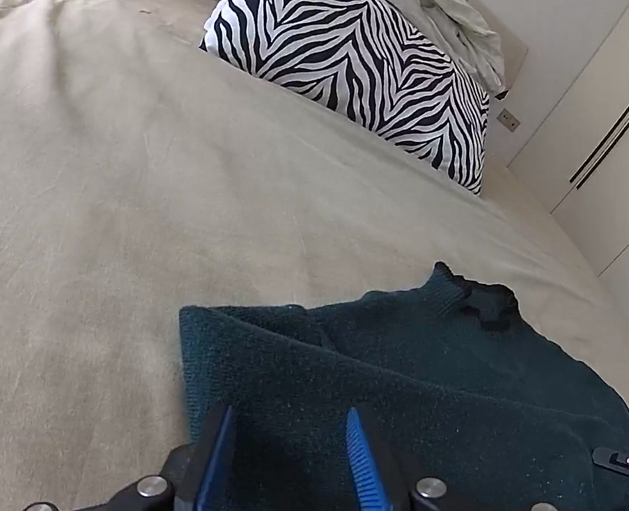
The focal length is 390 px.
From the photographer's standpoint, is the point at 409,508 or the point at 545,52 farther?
the point at 545,52

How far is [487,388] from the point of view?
0.24 meters

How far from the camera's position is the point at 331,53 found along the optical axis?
1.956ft

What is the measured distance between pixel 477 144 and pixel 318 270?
2.163 ft

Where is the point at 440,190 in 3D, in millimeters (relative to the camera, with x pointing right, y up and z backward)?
(194, 104, -582)

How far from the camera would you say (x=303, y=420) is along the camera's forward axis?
140 millimetres

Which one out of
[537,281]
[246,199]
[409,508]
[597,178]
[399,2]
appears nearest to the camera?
[409,508]

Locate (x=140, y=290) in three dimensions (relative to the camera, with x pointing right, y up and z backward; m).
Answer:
(-0.074, -0.014, -0.156)

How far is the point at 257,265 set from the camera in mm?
217

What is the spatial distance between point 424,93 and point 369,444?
0.71 meters

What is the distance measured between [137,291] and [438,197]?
472 millimetres

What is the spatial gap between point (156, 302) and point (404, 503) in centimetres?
12.7

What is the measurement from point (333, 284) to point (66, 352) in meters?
0.16

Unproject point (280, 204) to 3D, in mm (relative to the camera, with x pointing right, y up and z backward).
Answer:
(-24, 37, -280)

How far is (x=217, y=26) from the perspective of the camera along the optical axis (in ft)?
1.82

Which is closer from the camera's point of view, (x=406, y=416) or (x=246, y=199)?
(x=406, y=416)

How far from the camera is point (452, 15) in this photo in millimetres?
770

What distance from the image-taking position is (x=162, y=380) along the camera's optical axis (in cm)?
13.2

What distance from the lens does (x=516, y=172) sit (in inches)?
90.17

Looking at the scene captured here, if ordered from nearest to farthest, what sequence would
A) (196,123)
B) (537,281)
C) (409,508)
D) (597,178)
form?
(409,508) < (196,123) < (537,281) < (597,178)

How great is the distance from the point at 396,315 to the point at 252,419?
0.431ft

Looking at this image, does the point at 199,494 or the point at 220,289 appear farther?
the point at 220,289

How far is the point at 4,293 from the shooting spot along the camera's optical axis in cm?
11.4
